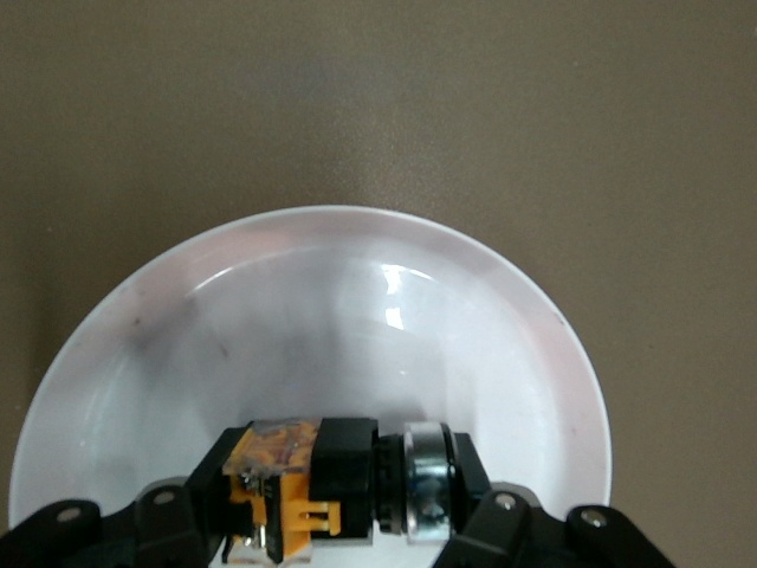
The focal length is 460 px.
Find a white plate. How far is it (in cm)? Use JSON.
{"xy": [385, 316], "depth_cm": 15.3}
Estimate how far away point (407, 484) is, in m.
0.125
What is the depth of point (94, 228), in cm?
14.3
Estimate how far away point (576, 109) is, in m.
0.163
